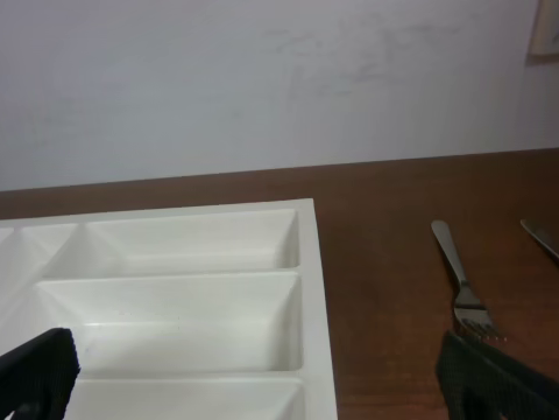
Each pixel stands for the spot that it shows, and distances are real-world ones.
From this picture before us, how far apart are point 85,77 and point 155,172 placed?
18.0 centimetres

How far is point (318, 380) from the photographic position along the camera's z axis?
0.223m

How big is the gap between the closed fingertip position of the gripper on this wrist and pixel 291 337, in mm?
218

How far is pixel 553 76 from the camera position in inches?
21.24

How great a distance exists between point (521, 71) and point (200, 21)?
1.466 ft

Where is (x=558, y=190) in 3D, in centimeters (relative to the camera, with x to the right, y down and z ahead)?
(34.3, -2.4, 48.8)

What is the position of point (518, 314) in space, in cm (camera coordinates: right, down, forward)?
(19.6, 8.6, 32.2)

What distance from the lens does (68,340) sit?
0.089 metres

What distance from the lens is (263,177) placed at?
0.596 meters

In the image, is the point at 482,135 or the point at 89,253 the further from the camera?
the point at 482,135

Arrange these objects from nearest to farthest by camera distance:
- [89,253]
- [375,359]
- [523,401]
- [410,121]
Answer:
[523,401] < [375,359] < [89,253] < [410,121]

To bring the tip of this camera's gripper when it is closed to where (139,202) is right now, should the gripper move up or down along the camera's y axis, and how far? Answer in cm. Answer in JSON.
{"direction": "up", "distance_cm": 4.6}

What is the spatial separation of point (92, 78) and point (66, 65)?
41 mm

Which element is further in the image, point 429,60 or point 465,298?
point 429,60

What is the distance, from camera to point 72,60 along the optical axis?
1.786ft

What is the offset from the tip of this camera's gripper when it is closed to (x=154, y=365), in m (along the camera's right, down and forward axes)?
(-0.093, 0.090, 0.201)

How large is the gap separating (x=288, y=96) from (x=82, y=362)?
436 millimetres

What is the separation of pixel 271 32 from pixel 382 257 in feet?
1.121

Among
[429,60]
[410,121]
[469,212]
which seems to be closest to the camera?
[469,212]

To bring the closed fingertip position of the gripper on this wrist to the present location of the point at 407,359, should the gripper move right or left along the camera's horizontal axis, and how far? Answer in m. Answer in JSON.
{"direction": "right", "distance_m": 0.102}

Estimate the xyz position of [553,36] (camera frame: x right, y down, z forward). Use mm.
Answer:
(350, -222, 506)

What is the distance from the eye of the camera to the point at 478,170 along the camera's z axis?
1.824ft

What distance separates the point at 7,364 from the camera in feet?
0.223

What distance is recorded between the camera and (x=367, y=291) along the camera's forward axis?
359 millimetres

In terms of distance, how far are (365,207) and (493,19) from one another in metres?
0.296

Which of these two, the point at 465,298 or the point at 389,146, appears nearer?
the point at 465,298

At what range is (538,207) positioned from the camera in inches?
18.12
